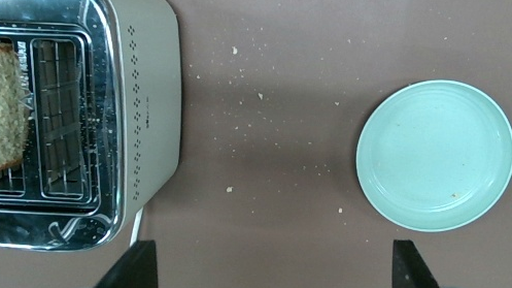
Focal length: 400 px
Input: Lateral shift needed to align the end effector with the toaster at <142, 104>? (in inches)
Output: Something like 5.6 in left.
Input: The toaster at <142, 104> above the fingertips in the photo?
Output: Yes.
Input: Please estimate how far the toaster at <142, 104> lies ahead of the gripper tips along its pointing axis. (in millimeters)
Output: Around 219 mm forward.
